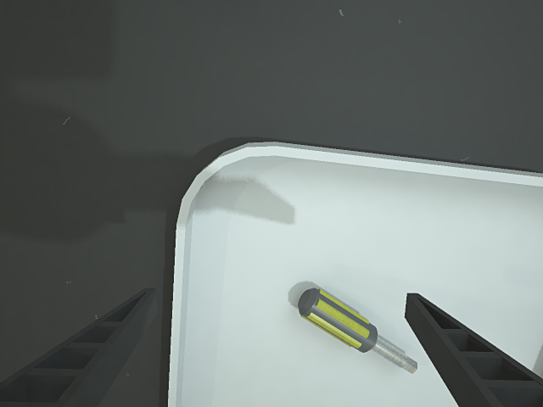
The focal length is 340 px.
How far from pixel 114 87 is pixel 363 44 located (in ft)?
0.46

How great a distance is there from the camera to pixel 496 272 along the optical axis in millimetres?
226

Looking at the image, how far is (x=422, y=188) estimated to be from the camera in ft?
0.69

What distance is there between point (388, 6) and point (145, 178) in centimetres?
16.7

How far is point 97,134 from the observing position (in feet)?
0.66

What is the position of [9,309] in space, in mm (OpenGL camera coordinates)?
(-174, -71, -230)

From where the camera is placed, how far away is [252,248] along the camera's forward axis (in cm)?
21.8

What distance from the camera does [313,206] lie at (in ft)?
0.69

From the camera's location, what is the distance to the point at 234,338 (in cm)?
23.5

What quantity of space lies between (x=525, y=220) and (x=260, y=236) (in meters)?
0.17

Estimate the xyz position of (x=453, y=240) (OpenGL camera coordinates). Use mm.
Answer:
(116, -23, -219)

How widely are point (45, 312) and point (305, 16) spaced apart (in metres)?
0.25

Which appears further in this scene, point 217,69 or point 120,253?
point 120,253

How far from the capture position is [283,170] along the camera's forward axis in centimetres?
20.5

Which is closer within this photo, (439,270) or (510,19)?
(510,19)

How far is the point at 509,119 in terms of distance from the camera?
0.20 metres

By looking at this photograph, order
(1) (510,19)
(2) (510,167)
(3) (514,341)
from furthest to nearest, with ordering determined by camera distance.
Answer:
1. (3) (514,341)
2. (2) (510,167)
3. (1) (510,19)
